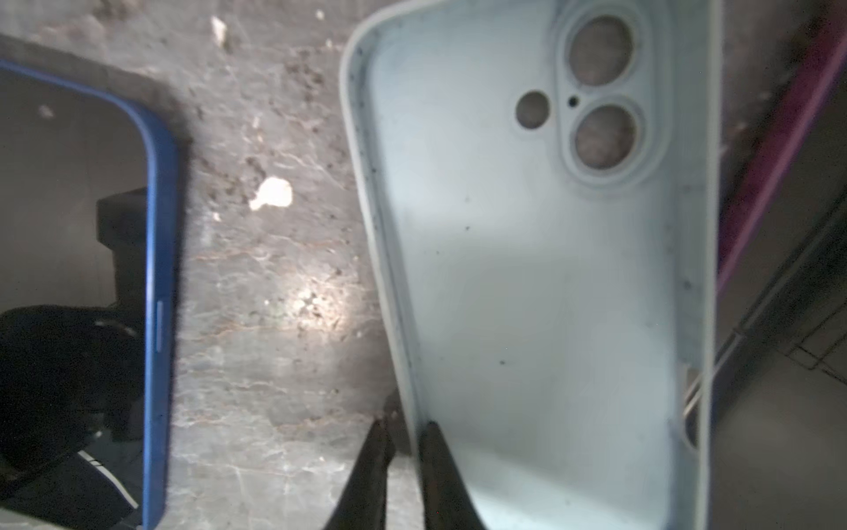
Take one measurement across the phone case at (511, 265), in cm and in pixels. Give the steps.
Real span ≈ 8.2 cm
Edge pixels: (372, 265), (716, 265)
Span in pixels = 716 - 372 = 344 px
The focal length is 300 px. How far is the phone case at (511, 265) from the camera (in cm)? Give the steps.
Distance = focal length · real span / span in pixels = 300 · 8.2 / 344 = 7.2 cm
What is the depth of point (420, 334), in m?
0.086
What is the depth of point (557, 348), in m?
0.082
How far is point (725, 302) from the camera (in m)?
0.074
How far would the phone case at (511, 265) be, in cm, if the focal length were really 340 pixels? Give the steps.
Distance = focal length · real span / span in pixels = 340 · 8.2 / 344 = 8.1 cm
